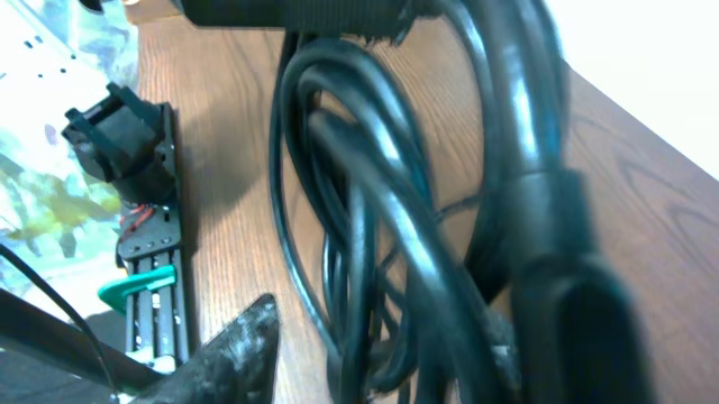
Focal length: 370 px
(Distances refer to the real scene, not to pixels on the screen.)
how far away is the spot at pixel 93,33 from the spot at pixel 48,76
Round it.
approximately 63 cm
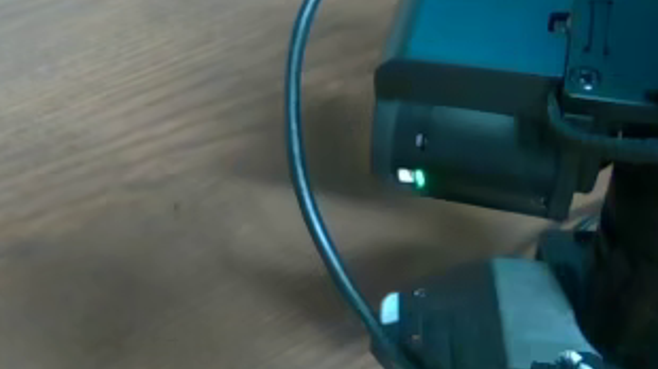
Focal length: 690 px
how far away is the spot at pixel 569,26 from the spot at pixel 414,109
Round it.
approximately 5 cm
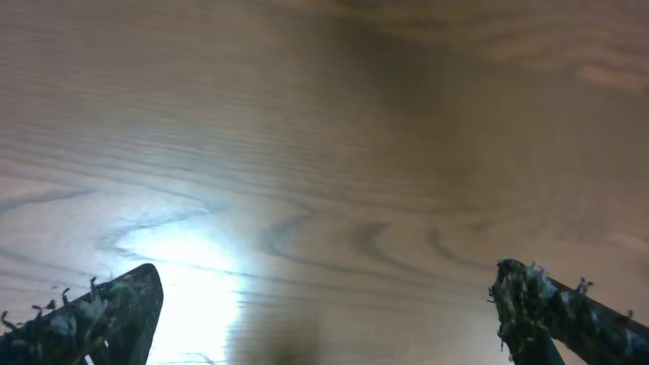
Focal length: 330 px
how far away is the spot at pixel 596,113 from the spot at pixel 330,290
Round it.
approximately 35 cm
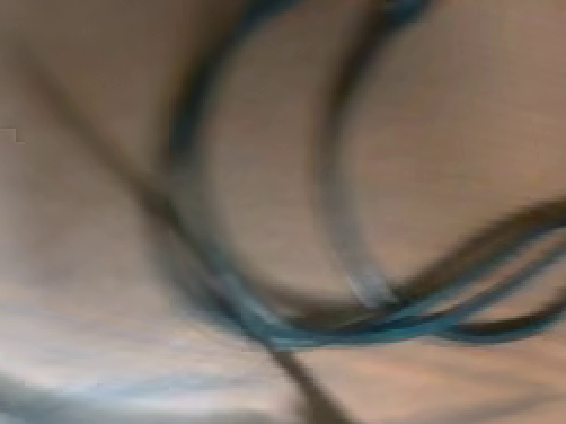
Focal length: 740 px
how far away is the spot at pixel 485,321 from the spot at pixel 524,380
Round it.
approximately 3 cm
